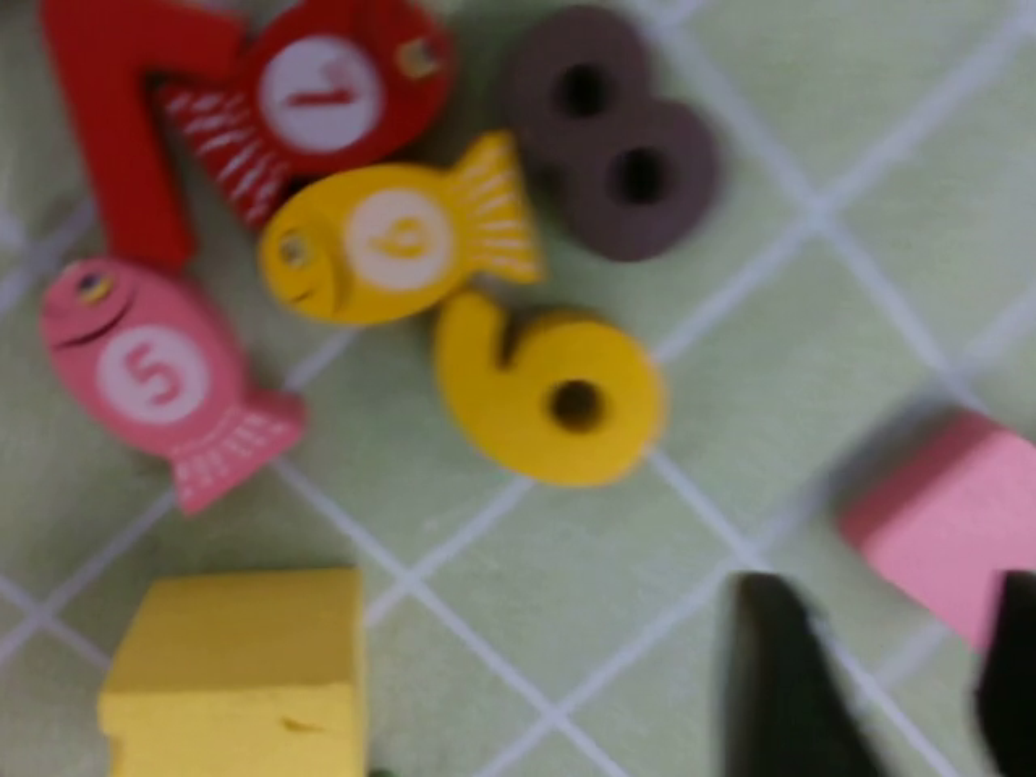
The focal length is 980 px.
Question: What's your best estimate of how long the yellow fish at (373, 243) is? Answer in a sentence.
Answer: I'd say 38 mm.

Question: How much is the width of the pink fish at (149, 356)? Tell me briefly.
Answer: About 22 mm, judging by the image.

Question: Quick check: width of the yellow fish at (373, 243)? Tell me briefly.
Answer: The yellow fish at (373, 243): about 22 mm.

